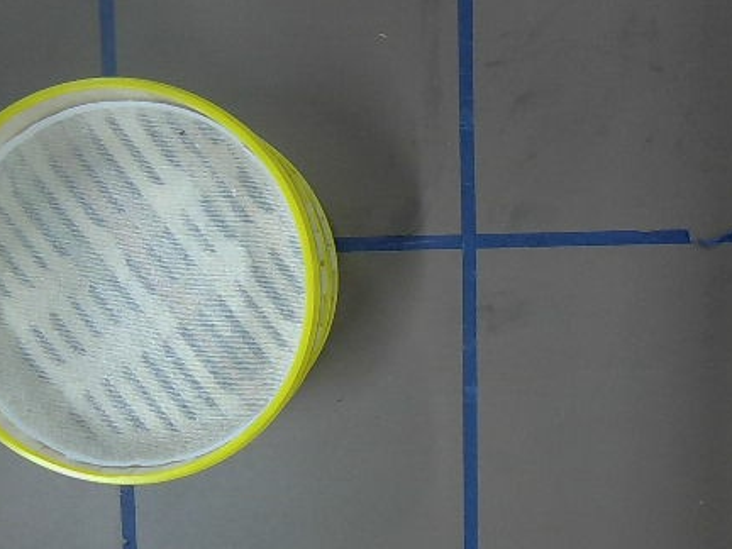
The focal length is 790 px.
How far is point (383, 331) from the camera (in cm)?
55.3
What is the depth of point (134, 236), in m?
0.463
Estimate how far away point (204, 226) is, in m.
0.461
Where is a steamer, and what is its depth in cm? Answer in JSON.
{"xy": [122, 282], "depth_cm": 46.5}
